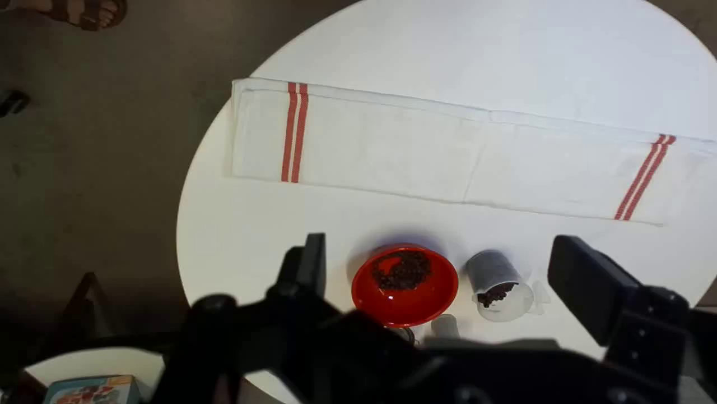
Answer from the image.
I'm trying to tell which is farther from the camera, the surface at (75, 269) or the surface at (29, 83). Answer in a sentence. -> The surface at (75, 269) sits farther back.
Between the surface at (210, 138) and the surface at (297, 19), which is at greater depth? Answer in a sentence. -> That's the surface at (297, 19).
is the surface at (637, 325) further away than 60 mm from cam
(Y/N) -> Y.
How far into the scene is the surface at (366, 74), counting from the camera? Tell me briefly. -> Roughly 519 mm from the viewpoint.
Find the depth of the surface at (337, 109). Answer in a sentence. -> It's 538 mm away.
